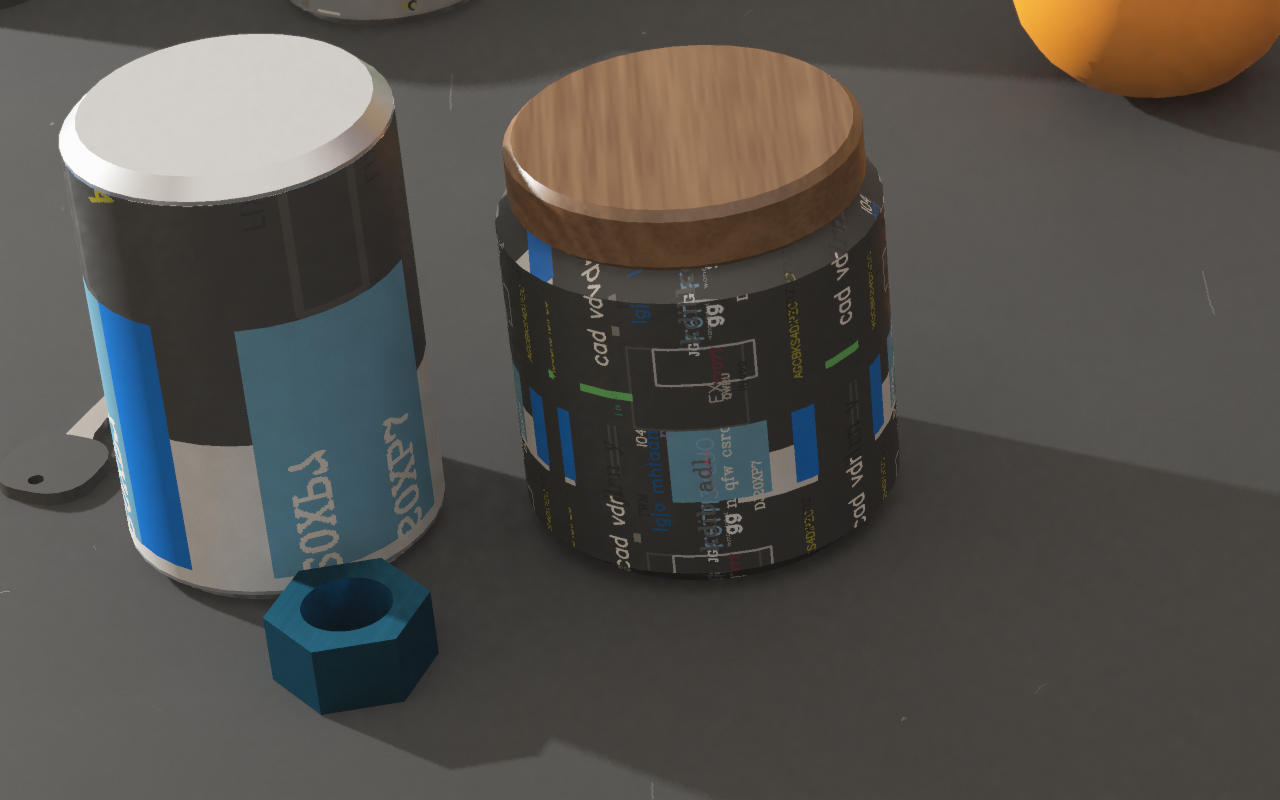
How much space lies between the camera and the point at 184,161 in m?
0.875

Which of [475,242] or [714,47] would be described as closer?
[714,47]

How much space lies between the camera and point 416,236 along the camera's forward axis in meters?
1.063

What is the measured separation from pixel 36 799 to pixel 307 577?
79mm

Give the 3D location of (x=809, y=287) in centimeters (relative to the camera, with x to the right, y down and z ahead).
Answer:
(3.7, -2.4, 88.0)

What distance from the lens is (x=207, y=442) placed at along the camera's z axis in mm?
901

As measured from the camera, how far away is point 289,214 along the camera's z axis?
873 mm

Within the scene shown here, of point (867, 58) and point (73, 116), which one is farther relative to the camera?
point (867, 58)

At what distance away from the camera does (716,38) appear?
1.144 m

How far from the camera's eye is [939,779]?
2.786 feet

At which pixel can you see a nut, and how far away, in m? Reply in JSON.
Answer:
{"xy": [351, 636], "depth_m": 0.882}

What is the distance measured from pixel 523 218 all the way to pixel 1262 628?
18.4 centimetres

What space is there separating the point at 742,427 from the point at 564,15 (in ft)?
0.986

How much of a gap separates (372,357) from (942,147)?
23.2cm

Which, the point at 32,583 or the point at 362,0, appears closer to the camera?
the point at 32,583

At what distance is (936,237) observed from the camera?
1039 mm

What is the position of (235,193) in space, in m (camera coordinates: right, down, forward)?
(-0.086, -0.044, 0.868)

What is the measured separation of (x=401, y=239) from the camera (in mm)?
904
